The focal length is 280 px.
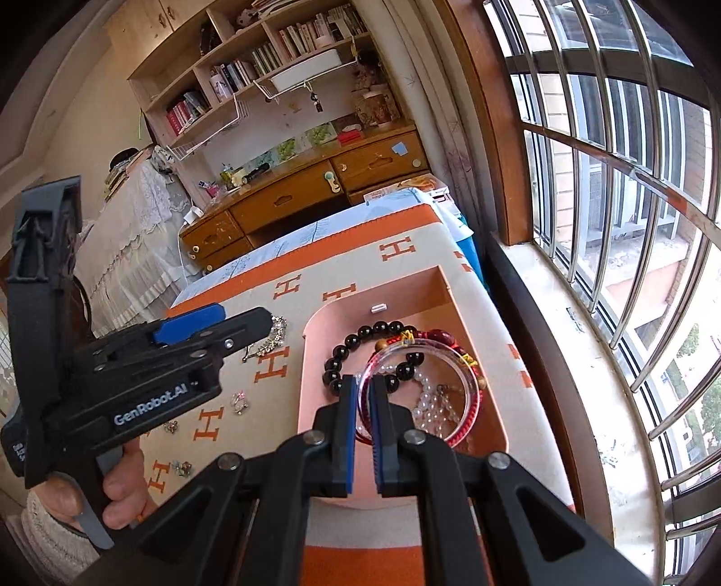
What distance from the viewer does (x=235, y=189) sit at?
1.222 metres

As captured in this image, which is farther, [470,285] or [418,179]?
[418,179]

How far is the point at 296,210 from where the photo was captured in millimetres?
1058

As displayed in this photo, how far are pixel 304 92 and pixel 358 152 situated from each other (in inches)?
26.88

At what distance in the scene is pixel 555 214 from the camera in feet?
1.888

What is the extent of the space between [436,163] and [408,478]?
3.424 feet

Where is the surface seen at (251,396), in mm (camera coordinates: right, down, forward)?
(-122, 94, 279)

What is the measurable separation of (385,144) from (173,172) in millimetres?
1148

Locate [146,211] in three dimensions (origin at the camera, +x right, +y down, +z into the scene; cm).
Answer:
(-115.5, -53.3, 107.6)

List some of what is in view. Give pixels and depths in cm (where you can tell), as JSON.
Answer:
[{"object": "pink tray", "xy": [311, 361], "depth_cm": 22.8}, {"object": "white pearl string", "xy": [426, 401]}, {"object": "gold pearl brooch", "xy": [271, 336]}, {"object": "black bead bracelet", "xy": [361, 338]}]

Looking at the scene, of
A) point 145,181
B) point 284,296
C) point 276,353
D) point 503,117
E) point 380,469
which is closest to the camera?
point 380,469

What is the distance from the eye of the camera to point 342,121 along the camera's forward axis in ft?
4.009

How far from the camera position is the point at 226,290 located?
0.505 m

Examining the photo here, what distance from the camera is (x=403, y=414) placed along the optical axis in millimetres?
94

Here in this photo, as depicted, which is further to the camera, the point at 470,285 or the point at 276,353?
the point at 276,353

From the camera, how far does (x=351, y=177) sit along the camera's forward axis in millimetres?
956

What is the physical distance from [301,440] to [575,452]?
709mm

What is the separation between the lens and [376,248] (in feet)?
1.288
